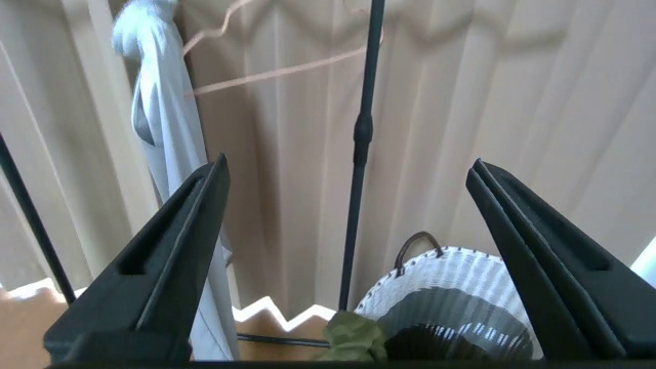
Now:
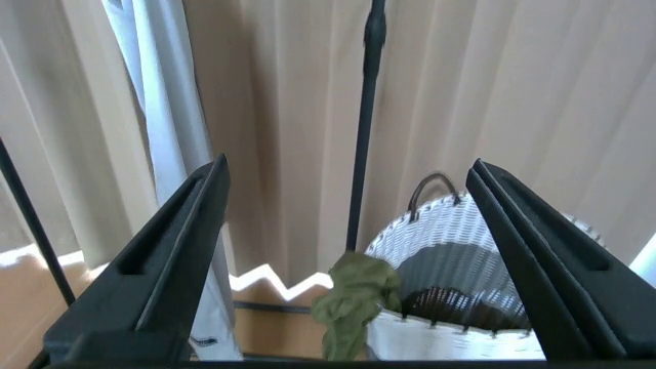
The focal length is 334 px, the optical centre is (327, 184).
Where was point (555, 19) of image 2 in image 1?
[523, 103]
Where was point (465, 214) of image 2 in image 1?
[448, 264]
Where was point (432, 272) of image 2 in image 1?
[418, 311]
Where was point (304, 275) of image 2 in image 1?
[303, 307]
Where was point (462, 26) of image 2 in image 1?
[442, 109]
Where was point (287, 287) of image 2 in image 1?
[287, 319]
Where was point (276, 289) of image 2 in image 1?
[276, 320]
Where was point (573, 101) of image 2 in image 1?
[542, 167]
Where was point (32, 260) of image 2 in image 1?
[48, 292]
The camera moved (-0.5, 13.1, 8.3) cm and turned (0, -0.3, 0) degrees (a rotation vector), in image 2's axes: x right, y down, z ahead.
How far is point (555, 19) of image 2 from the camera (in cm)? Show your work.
In image 1: (523, 103)
Lens distortion: small
With the camera's turn undone = (523, 103) rotated by (0, 0.3, 0) degrees = (525, 103)
Disparity in y = 103 - 19 = 84 px
Pixels from centre = 103 - 184 = -81 px
Depth = (focal length * move down - pixels from centre * move ahead) / disparity = (334 * 13.1 - (-81) * 8.3) / 84 = (4375.4 - (-672.3)) / 84 = 5047.7 / 84 = 60.1 cm
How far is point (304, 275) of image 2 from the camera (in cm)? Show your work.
In image 1: (303, 307)
Lens distortion: small
With the camera's turn undone = (303, 307) rotated by (0, 0.3, 0) degrees = (305, 307)
Disparity in y = 307 - 275 = 32 px
Pixels from centre = 307 - 184 = 123 px
Depth = (focal length * move down - pixels from centre * move ahead) / disparity = (334 * 13.1 - 123 * 8.3) / 32 = (4375.4 - 1020.9) / 32 = 3354.5 / 32 = 104.8 cm
